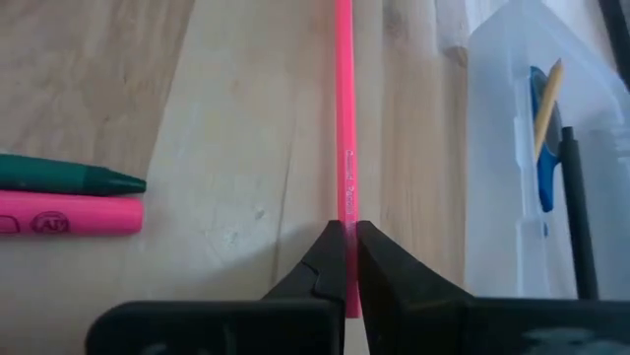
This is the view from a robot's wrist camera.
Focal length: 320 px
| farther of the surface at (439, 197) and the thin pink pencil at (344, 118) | surface at (439, 197) |
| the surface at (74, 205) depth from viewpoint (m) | 0.074 |
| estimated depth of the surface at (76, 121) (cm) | 8.5 |
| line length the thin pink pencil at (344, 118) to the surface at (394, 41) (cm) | 6.9 |
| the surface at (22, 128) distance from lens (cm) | 7.8 |
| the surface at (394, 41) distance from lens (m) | 0.168 |
